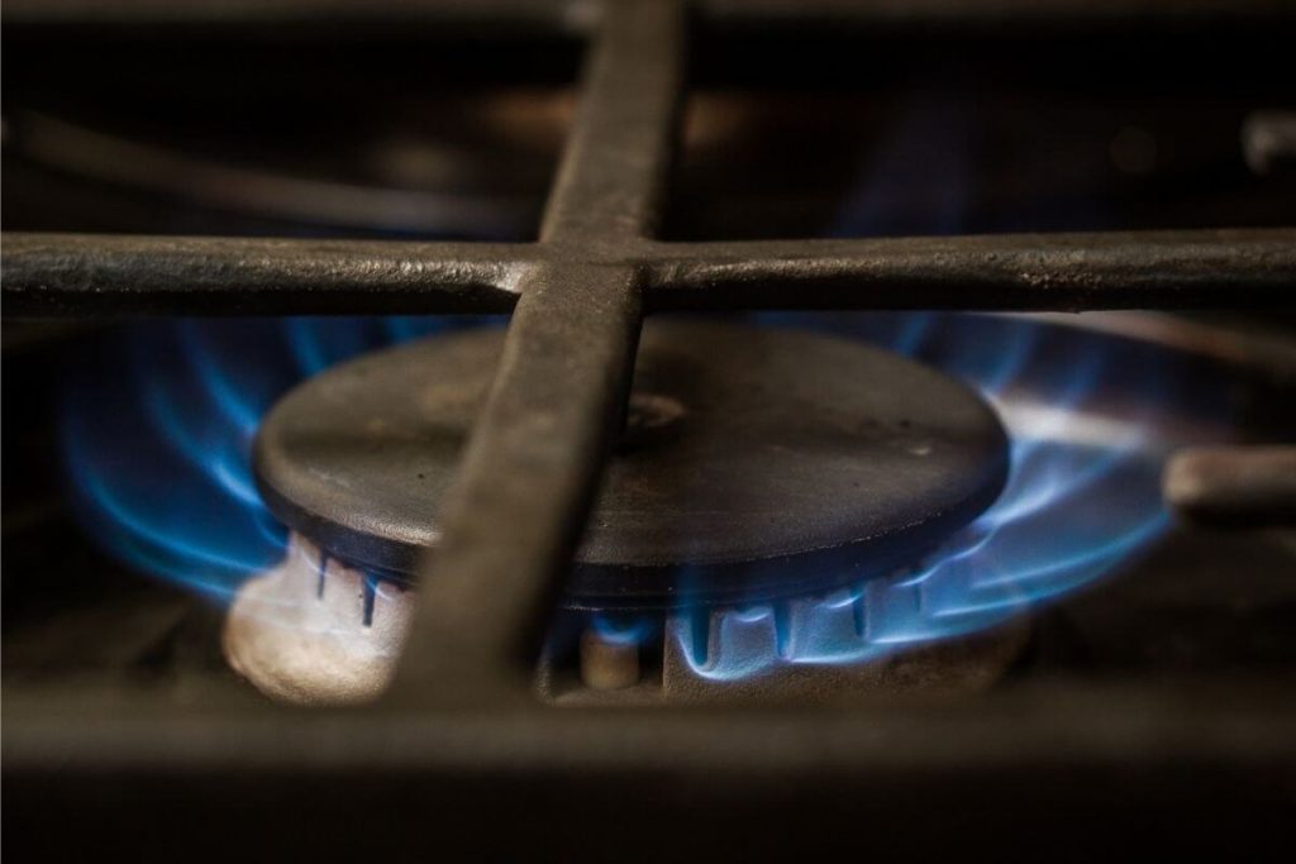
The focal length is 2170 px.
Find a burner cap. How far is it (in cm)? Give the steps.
Pixel: (677, 471)
Opposite edges: (257, 454), (1004, 466)
Span in pixels = √((1004 - 257)² + (466 - 454)²) = 747 px
Real span ≈ 6.6 cm
Depth = focal length × real span / span in pixels = 2170 × 6.6 / 747 = 19.2 cm
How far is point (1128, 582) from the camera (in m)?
0.225
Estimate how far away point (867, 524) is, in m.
0.180
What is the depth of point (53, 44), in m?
0.249
